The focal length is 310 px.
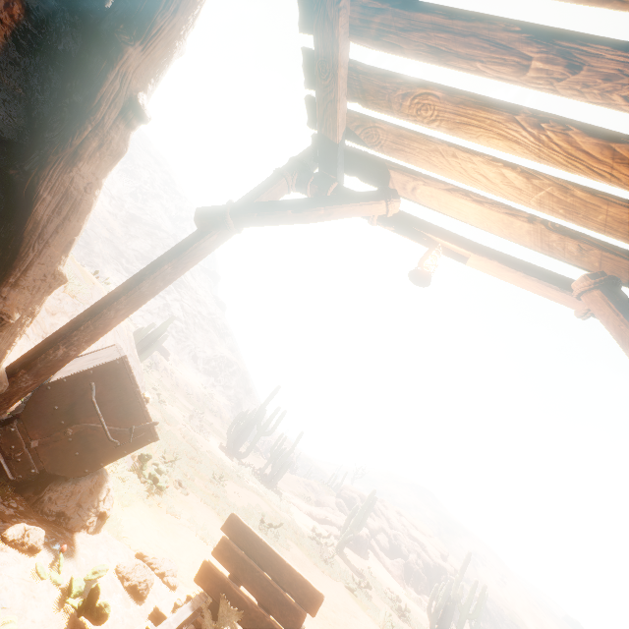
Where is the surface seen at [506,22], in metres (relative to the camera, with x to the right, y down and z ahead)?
(1.27, -1.93, 2.07)

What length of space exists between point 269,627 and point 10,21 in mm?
4643

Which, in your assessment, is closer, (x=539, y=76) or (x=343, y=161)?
(x=539, y=76)

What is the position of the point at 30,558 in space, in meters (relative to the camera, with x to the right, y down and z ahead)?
(-2.02, 1.74, 2.25)

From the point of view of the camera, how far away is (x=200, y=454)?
39.8 feet

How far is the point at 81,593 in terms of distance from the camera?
234cm

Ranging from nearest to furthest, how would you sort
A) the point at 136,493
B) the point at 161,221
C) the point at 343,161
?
the point at 343,161 < the point at 136,493 < the point at 161,221

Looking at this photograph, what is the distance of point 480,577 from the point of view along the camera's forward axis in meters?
61.8

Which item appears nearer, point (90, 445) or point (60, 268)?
point (60, 268)

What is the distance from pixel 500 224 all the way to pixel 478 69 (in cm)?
138

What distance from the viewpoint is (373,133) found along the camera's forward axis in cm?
320

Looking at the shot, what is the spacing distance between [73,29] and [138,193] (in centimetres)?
8058

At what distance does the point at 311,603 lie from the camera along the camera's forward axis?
9.62ft

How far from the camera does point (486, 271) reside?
10.6 feet

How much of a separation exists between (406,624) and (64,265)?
17161 mm

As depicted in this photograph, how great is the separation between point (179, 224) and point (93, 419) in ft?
280

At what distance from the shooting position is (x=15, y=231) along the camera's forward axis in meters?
1.81

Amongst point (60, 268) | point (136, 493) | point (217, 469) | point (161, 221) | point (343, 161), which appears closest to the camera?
point (60, 268)

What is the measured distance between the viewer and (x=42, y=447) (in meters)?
2.92

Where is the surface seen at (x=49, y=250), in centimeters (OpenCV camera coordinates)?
(-164, -40, 195)

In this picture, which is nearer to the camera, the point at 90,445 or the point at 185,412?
the point at 90,445

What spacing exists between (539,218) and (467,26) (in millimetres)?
1680

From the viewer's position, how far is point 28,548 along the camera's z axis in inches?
88.8
